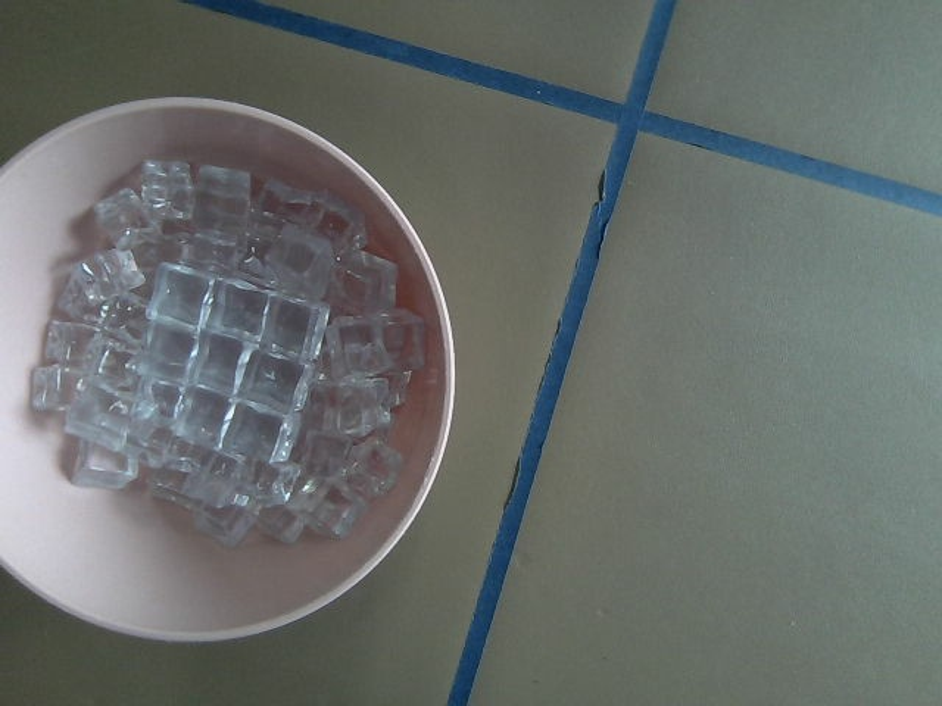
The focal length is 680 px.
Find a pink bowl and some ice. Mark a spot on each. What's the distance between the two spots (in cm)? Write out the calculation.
Pink bowl: pixel (119, 559), depth ≈ 29.1 cm
Ice: pixel (165, 180), depth ≈ 28.9 cm
Gap across the image ≈ 16.3 cm
Depth gap = 29.1 - 28.9 = 0.2 cm
Total distance = √(gap across the image² + depth gap²) = √(16.3² + 0.2²) = 16.3 cm
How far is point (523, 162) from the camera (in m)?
0.338
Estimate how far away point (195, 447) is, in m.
0.299
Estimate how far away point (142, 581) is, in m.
0.285
